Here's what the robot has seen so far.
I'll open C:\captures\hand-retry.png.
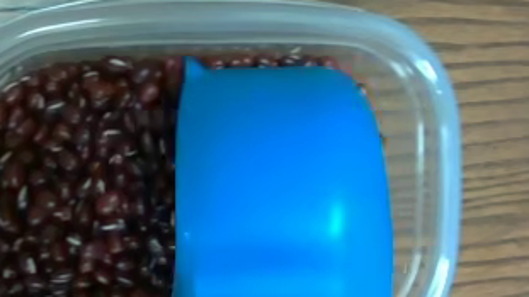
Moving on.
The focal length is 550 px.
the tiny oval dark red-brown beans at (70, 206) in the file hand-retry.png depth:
15.5 centimetres
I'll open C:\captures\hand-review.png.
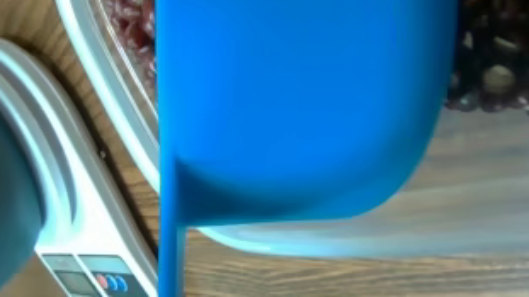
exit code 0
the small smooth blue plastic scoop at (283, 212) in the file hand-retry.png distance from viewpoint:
11.7 centimetres
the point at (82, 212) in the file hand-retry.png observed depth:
15.5 centimetres
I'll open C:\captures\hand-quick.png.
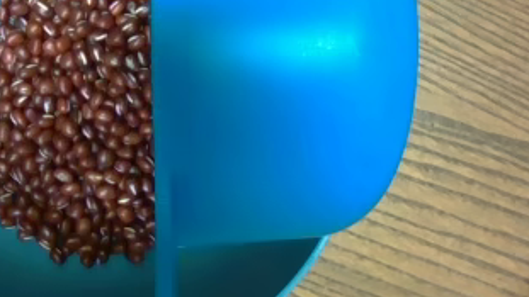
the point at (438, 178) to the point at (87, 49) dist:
18.4 centimetres
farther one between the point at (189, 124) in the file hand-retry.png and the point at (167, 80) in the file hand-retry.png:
The point at (167, 80) in the file hand-retry.png
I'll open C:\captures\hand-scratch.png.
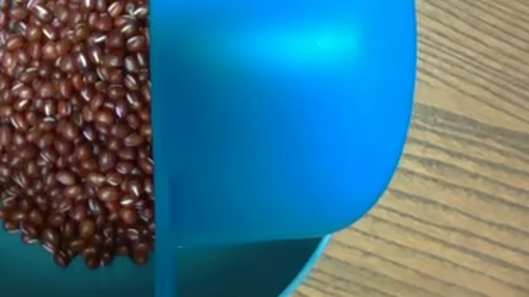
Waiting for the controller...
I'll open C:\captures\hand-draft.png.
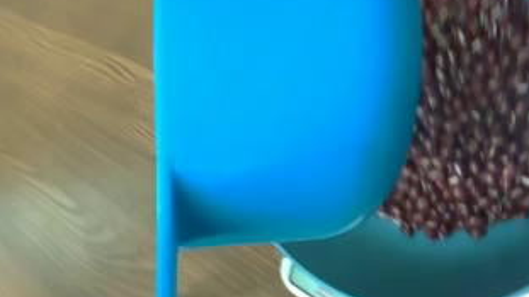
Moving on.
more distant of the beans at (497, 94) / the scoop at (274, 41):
The beans
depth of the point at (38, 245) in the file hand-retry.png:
15.4 centimetres
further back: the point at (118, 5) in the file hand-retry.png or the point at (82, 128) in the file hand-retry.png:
The point at (82, 128) in the file hand-retry.png
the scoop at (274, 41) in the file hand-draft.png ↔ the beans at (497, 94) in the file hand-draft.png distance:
18.1 centimetres
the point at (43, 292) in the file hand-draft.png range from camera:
59.3 centimetres
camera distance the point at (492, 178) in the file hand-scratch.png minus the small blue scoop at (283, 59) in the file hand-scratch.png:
20.0 centimetres
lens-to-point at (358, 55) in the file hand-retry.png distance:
17.7 centimetres
